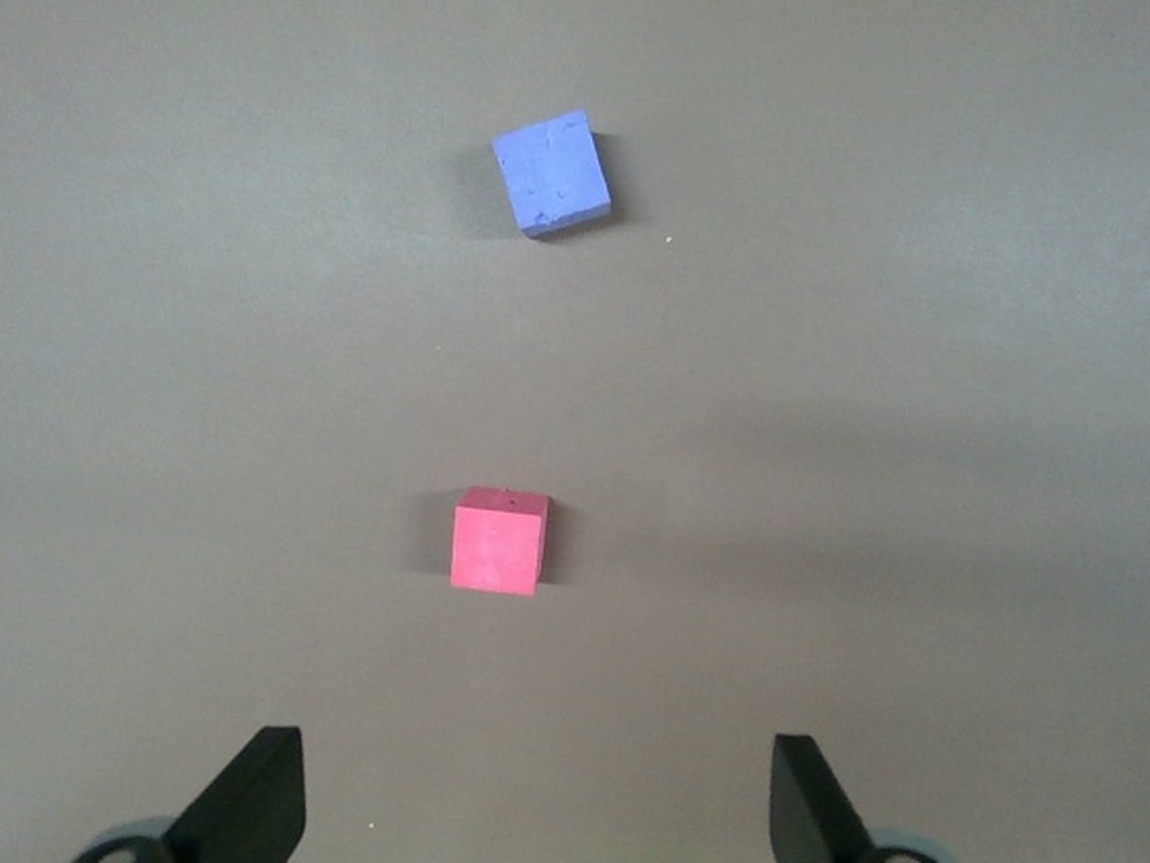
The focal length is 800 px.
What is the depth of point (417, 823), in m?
0.666
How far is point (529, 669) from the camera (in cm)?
63.3
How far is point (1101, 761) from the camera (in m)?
0.637
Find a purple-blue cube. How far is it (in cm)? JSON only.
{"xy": [552, 173], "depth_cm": 49.9}
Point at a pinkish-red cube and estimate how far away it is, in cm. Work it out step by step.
Location: (499, 544)
Endpoints: (491, 593), (504, 491)
Span in the image = √((504 - 491)² + (593 - 491)²) = 103 px
Real span ≈ 7.3 cm
Depth = focal length · real span / span in the image = 800 · 7.3 / 103 = 56.7 cm
